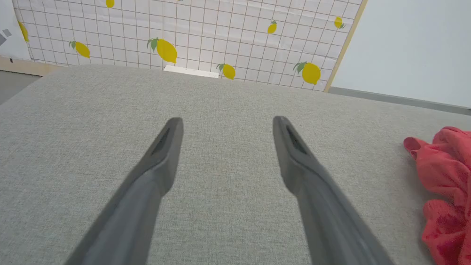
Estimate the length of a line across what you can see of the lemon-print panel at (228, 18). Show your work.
Actual span ≈ 128.6 cm
Endpoints: (17, 18), (355, 18)
Span in pixels = 355 - 17 = 338 px
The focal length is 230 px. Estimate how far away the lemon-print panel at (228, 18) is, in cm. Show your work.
Depth = focal length × actual span / span in pixels = 230 × 128.6 / 338 = 87.5 cm
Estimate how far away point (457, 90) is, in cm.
116.7
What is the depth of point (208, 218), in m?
0.20
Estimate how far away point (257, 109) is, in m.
0.36
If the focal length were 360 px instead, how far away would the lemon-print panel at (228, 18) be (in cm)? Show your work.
Depth = focal length × actual span / span in pixels = 360 × 128.6 / 338 = 137.0 cm
